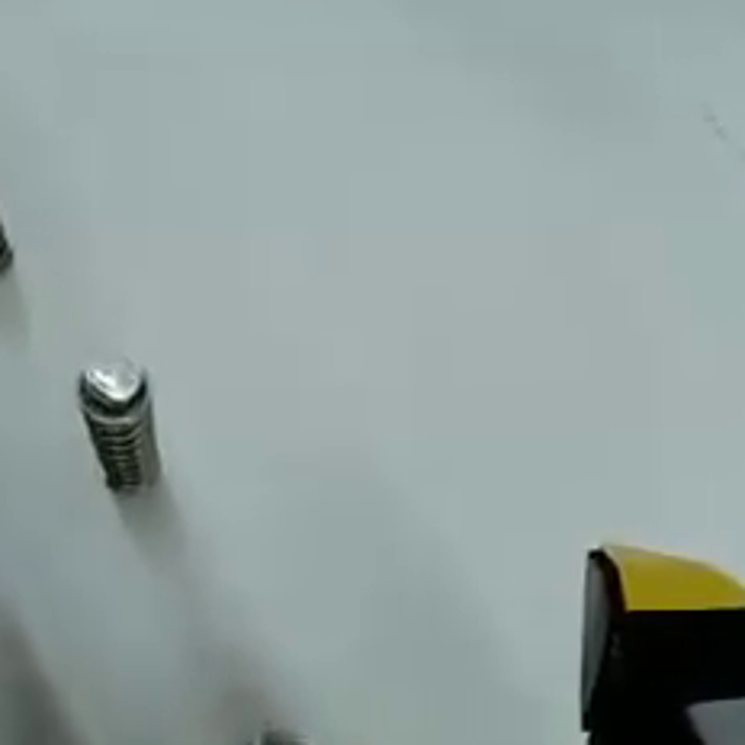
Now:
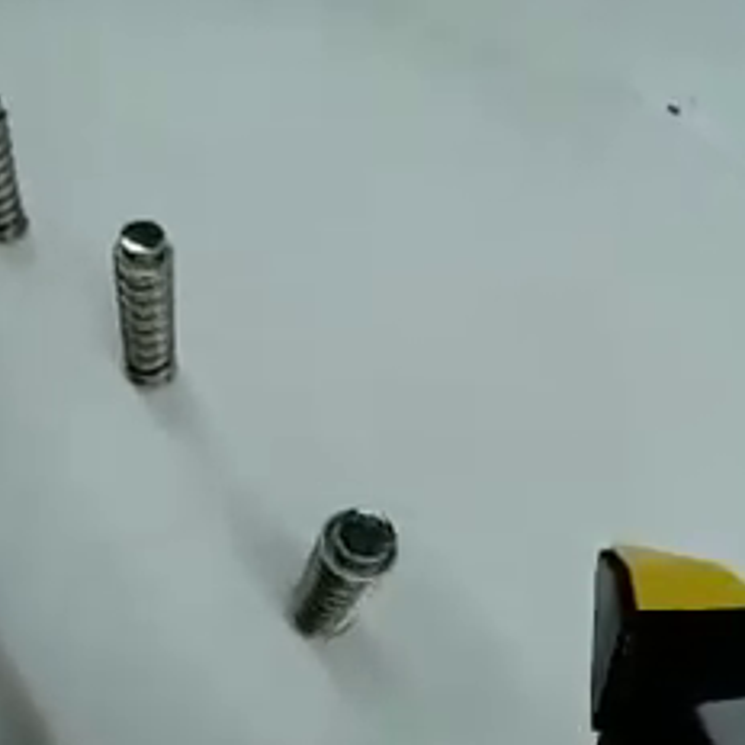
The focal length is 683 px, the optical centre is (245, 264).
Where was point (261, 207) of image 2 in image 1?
[278, 255]
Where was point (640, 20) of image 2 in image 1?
[733, 30]
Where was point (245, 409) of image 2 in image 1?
[221, 525]
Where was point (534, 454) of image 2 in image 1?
[532, 604]
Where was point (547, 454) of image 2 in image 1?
[546, 605]
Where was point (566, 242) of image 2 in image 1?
[622, 328]
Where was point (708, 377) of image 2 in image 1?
[741, 513]
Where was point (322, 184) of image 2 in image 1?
[354, 229]
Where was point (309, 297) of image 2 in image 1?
[316, 385]
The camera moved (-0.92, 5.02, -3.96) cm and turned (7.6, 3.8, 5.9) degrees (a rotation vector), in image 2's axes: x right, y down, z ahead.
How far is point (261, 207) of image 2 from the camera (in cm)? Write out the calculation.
Match in image 1: (278, 255)
Lens distortion: small
With the camera's turn undone = (278, 255) rotated by (-7.6, -3.8, -5.9) degrees = (236, 345)
Shift in y = 345 − 207 = 138 px
Pixels from centre = 345 − 264 = 81 px
Depth = (focal length × move down − pixels from centre × move ahead) ÷ shift = (683 × 5.02 − 81 × (-3.96)) ÷ 138 = (3428.66 − (-320.76)) ÷ 138 = 3749.42 ÷ 138 = 27.2 cm
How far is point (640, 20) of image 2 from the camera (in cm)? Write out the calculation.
Match in image 1: (733, 30)
Lens distortion: too large to triangulate
Estimated depth ≈ 49.9 cm
